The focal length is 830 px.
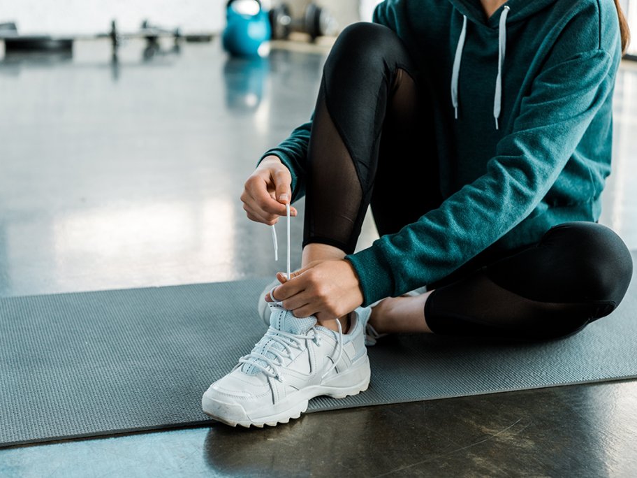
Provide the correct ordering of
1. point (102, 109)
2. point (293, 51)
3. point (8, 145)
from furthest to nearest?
point (293, 51) → point (102, 109) → point (8, 145)

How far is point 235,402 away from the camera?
102 centimetres

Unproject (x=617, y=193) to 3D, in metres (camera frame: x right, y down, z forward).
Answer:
(0.88, -0.13, 2.44)

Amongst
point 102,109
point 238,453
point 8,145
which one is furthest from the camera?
point 102,109

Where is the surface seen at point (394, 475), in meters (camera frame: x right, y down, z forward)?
(0.09, 0.27, 0.95)

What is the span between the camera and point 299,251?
1882 mm

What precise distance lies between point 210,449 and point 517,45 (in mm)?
711

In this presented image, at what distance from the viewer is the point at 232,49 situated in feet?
18.7

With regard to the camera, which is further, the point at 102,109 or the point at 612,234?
the point at 102,109

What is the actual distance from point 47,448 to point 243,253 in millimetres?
891

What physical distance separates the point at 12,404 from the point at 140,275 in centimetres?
60

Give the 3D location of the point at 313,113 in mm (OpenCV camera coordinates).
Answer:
(-7, -182, 1210)

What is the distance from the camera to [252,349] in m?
1.28

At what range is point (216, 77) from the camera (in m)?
4.61

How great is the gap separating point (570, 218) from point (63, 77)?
3.68 metres

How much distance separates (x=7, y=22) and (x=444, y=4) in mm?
5327

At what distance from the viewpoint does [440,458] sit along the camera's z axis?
0.99 metres

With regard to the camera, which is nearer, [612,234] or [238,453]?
[238,453]

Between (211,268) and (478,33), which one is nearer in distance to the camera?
(478,33)

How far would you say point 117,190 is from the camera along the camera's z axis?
2323mm

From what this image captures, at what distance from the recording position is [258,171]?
116 centimetres

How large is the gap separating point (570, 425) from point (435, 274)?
0.88 feet

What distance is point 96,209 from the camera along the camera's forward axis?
7.02ft
